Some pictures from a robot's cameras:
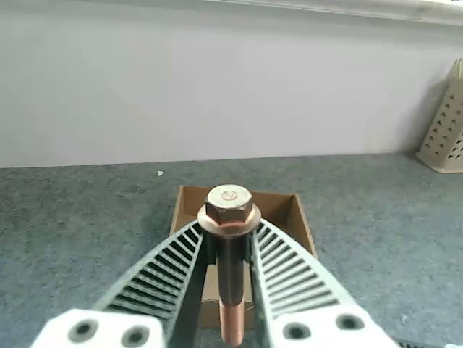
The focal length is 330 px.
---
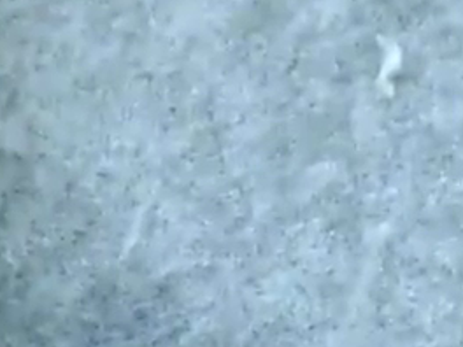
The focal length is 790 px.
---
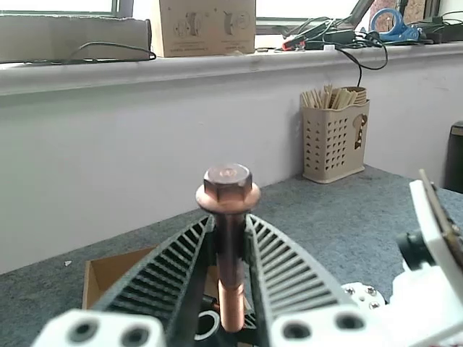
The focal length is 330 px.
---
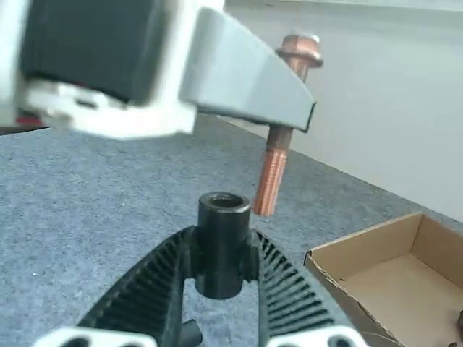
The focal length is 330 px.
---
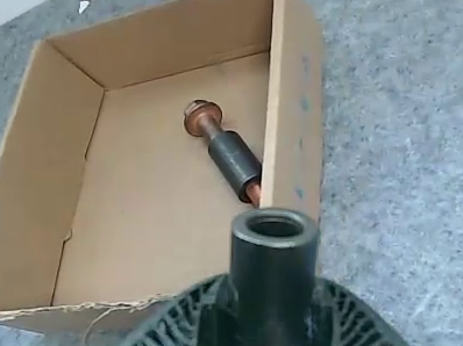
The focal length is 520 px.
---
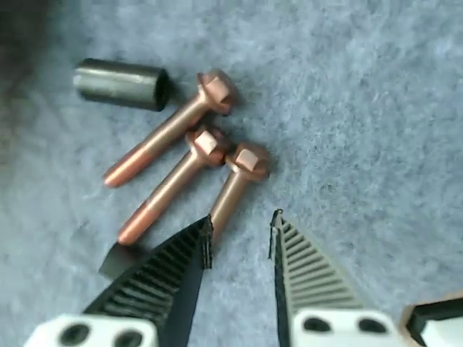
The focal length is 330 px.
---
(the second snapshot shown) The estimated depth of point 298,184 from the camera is 15.3 cm.
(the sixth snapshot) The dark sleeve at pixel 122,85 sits 13.4 cm from the camera.
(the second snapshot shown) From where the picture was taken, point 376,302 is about 14.7 cm away.
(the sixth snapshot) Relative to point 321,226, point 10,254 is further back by 3.5 cm.
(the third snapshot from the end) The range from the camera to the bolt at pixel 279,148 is 13.6 cm.
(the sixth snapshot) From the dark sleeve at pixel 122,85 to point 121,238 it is 7.4 cm.
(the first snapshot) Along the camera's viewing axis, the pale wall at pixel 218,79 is 46.1 cm out.
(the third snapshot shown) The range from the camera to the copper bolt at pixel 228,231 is 11.6 cm.
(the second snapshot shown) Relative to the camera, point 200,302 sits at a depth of 15.6 cm.
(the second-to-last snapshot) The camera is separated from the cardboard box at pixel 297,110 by 22.4 cm.
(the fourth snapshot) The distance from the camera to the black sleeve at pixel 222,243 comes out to 10.9 cm.
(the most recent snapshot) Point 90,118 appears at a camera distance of 15.7 cm.
